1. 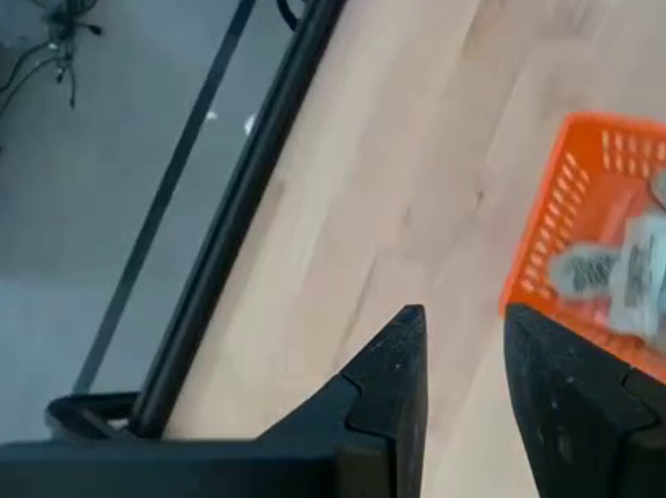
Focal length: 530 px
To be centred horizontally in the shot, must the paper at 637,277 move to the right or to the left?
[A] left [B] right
A
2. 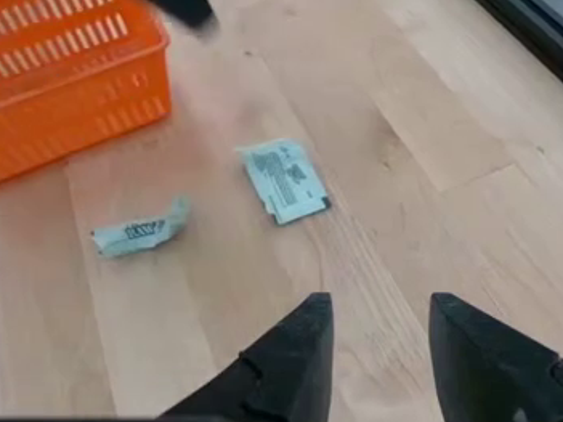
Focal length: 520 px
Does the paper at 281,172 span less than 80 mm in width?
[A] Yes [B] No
A
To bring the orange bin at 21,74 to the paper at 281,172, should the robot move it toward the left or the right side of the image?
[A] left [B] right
B
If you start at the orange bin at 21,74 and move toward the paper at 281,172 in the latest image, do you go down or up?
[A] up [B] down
B
